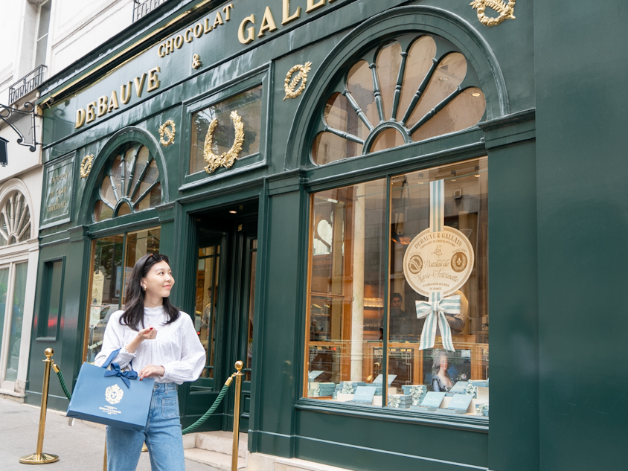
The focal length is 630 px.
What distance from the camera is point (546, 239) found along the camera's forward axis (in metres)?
4.53

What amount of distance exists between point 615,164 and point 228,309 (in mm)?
5515

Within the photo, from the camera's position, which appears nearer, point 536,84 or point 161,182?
point 536,84

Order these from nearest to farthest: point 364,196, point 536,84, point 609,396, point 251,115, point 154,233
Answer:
point 609,396 → point 536,84 → point 364,196 → point 251,115 → point 154,233

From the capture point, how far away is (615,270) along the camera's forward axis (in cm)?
416

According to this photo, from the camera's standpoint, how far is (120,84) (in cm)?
1006

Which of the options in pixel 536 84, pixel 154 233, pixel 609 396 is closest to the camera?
pixel 609 396

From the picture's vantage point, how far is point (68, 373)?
1026 centimetres

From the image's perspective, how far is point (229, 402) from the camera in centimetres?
809

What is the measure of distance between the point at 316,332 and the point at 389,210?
1487mm

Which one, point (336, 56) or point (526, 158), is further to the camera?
point (336, 56)

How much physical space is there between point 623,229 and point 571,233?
34cm

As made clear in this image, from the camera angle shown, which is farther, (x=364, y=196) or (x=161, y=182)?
(x=161, y=182)

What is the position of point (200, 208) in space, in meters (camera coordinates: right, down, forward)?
(-1.46, -0.34, 8.08)

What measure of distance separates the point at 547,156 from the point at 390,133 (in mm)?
1841

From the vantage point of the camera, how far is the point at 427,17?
19.1 feet

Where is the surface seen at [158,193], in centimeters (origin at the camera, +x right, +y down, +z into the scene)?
(-225, -60, 912)

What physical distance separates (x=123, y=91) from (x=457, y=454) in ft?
24.9

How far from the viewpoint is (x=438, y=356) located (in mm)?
5491

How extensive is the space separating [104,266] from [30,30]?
288 inches

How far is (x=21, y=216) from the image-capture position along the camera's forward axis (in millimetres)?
13083

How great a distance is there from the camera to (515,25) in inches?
202

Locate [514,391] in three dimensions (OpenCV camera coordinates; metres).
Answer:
(1.49, 1.15, 4.65)
